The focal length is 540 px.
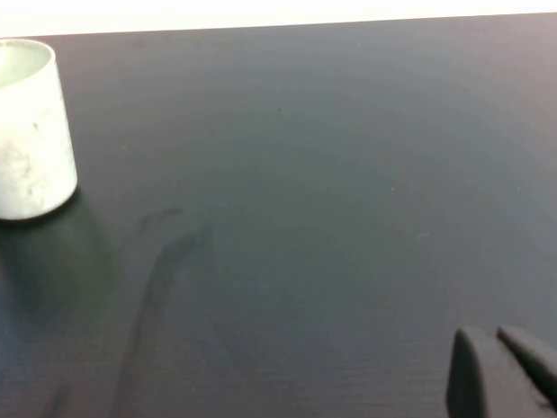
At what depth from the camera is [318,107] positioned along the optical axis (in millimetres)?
371

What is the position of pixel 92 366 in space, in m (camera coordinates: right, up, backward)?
(-0.075, -0.064, -0.220)

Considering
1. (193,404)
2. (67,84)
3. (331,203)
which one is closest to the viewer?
(193,404)

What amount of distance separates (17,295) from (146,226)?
6.8 centimetres

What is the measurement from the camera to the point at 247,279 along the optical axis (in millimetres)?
254

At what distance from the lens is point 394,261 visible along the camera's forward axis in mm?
261

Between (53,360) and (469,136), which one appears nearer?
(53,360)

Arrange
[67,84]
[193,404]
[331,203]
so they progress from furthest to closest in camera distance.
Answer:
[67,84] > [331,203] > [193,404]

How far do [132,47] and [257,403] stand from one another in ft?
1.147

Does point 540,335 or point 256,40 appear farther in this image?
point 256,40

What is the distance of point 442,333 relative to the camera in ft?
0.752

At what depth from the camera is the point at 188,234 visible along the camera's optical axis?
278 mm

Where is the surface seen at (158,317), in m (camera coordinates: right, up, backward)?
(-0.053, -0.048, -0.238)

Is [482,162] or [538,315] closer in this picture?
[538,315]

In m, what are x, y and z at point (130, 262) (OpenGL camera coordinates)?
(-0.072, -0.026, -0.264)

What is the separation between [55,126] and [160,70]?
0.544ft

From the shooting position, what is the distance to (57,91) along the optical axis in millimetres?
268

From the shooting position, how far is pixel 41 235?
0.280 metres

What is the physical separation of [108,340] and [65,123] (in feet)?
0.396

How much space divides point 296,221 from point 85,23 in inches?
13.71

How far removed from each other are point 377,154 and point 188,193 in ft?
0.377

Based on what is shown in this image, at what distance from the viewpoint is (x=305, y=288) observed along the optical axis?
24.9 cm

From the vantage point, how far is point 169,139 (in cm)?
34.6
